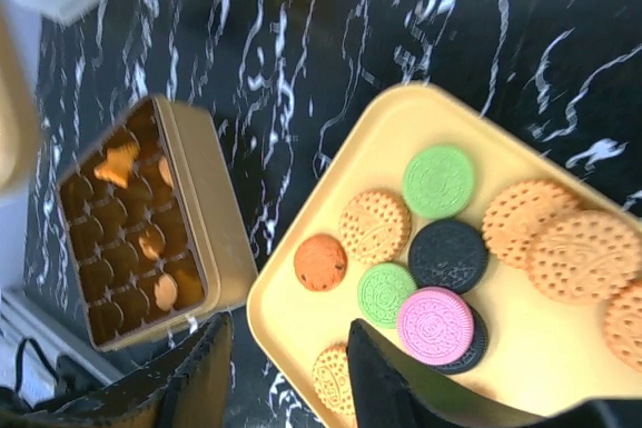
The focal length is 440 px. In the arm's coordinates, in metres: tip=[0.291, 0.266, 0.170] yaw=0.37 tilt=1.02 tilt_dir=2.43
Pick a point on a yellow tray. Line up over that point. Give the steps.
Yellow tray: at (549, 360)
Where the gripper would land: (428, 299)
Gap right in the picture: about 0.060 m
Gap up in the picture: about -0.032 m
Picture right, in the arm's axes = (cos(yaw), sin(yaw)) = (cos(0.37), sin(0.37)) = (0.932, 0.362)
Picture up, in the arm's axes = (-sin(yaw), cos(yaw)) = (-0.362, 0.932)
Move = gap right * picture right + gap up * picture up = 0.060 * (0.932, 0.362) + (-0.032) * (-0.362, 0.932) = (0.068, -0.008) m
Target = tip + move = (0.291, 0.266) + (0.068, -0.008) = (0.359, 0.258) m
Length of the move = sqrt(0.068^2 + (-0.008)^2) = 0.068 m
Already lined up (within 0.02 m)? 0.068 >= 0.02, so no
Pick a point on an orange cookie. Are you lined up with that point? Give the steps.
Orange cookie: at (583, 256)
Where the gripper would land: (428, 299)
Gap right in the picture: about 0.076 m
Gap up in the picture: about 0.024 m
Picture right, in the arm's axes = (cos(yaw), sin(yaw)) = (cos(0.37), sin(0.37)) = (0.932, 0.362)
Picture up, in the arm's axes = (-sin(yaw), cos(yaw)) = (-0.362, 0.932)
Move = gap right * picture right + gap up * picture up = 0.076 * (0.932, 0.362) + 0.024 * (-0.362, 0.932) = (0.062, 0.050) m
Target = tip + move = (0.291, 0.266) + (0.062, 0.050) = (0.353, 0.316) m
Length of the move = sqrt(0.062^2 + 0.050^2) = 0.080 m
Lined up (within 0.02 m)? 0.080 >= 0.02, so no
